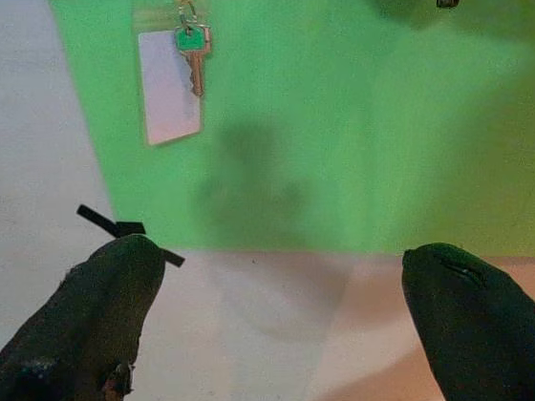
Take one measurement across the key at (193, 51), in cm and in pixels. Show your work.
Actual size ≈ 5.0 cm
Edge pixels: (191, 23), (198, 97)
Size in the image = √((198 - 191)² + (97 - 23)²) = 74 px
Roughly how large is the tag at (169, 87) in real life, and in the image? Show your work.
Actual size ≈ 7.5 cm
Edge pixels: (164, 30), (175, 138)
Size in the image = √((175 - 164)² + (138 - 30)²) = 109 px
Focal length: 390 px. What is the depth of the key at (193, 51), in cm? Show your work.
Distance = focal length × actual size / size in the image = 390 × 5.0 / 74 = 26.4 cm
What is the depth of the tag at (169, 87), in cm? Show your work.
Distance = focal length × actual size / size in the image = 390 × 7.5 / 109 = 26.8 cm
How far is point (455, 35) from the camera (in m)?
0.274
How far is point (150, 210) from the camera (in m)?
0.393
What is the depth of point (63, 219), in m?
0.409
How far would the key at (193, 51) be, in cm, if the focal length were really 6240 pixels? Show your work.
Distance = focal length × actual size / size in the image = 6240 × 5.0 / 74 = 421.6 cm
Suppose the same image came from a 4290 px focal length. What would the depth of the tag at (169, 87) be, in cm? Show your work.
Distance = focal length × actual size / size in the image = 4290 × 7.5 / 109 = 295.2 cm
